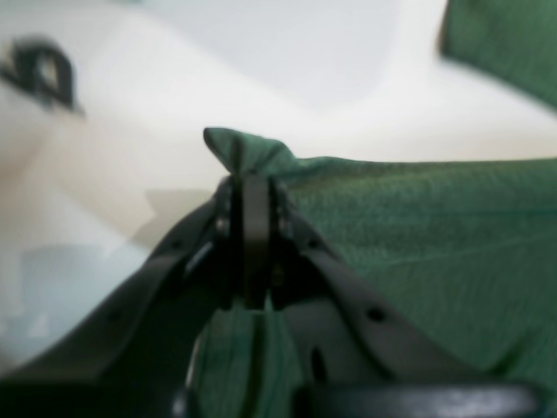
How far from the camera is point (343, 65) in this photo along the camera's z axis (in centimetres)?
22.3

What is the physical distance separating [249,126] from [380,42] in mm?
109

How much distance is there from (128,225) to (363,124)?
172 millimetres

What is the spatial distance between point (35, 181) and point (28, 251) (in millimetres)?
46

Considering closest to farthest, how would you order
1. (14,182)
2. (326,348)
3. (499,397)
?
(499,397), (326,348), (14,182)

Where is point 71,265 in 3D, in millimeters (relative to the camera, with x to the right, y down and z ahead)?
(-136, 37, 193)

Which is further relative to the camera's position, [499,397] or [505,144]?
[505,144]

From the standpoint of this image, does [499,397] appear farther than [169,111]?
No

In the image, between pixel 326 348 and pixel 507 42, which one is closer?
pixel 326 348

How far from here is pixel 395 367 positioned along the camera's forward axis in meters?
0.053

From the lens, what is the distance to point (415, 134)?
0.226 m

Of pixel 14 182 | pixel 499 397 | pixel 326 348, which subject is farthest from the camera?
pixel 14 182

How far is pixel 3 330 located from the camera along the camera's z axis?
18.5cm

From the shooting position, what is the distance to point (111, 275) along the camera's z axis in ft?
0.643

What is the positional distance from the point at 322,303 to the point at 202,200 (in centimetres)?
14.8

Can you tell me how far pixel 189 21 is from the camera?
209 mm

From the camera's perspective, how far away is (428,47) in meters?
0.231

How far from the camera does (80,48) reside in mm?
199

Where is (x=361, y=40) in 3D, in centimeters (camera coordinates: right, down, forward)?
(5.7, -11.6, 22.5)

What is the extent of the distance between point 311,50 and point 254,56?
39 millimetres

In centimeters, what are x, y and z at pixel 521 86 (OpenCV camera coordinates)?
(16.9, -8.6, 23.7)

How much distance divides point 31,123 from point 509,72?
1.082 ft

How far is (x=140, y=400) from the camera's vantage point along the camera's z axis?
0.038 metres
